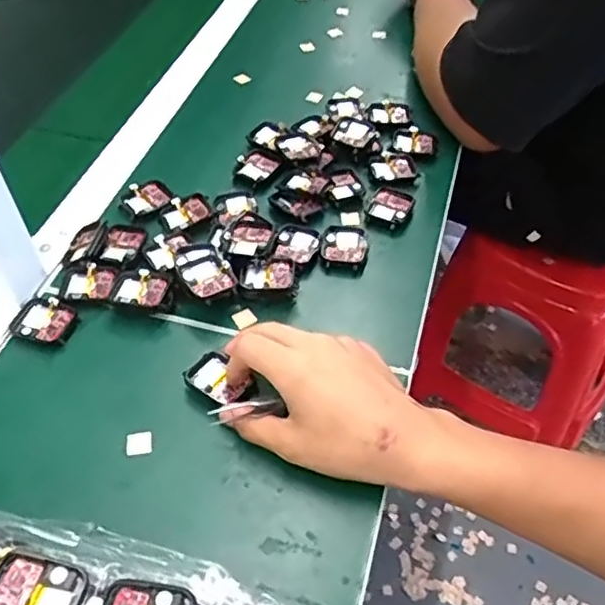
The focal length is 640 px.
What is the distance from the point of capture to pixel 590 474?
39.7cm

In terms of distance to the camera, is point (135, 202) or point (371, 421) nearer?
point (371, 421)

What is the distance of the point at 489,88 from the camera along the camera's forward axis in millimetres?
873

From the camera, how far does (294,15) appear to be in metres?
0.816

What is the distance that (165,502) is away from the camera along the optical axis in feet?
1.317

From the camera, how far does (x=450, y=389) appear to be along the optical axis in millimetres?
1227

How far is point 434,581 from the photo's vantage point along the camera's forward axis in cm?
105.5

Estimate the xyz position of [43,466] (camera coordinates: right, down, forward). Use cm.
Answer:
(-16.6, 10.5, 41.0)

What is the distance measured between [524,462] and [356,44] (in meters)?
0.578

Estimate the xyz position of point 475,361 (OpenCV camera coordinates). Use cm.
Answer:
(37.3, 12.7, 138.6)

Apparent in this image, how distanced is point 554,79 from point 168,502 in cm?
66.7

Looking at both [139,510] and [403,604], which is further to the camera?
[403,604]

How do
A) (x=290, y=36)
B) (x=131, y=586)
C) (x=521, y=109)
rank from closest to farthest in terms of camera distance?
(x=131, y=586) → (x=290, y=36) → (x=521, y=109)

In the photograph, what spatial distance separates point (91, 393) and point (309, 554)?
0.609 feet

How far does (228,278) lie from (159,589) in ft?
0.832

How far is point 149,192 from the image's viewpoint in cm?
58.0

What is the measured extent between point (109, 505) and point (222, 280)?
18.1cm

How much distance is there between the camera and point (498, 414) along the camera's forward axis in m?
1.175

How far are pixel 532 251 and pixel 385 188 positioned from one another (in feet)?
1.569

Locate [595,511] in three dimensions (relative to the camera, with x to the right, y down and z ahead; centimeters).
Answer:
(17.2, 12.3, 37.8)

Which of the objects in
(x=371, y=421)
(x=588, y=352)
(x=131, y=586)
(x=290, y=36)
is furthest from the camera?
(x=588, y=352)

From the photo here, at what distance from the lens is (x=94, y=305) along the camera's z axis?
0.497 m

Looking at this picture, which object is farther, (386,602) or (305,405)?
(386,602)
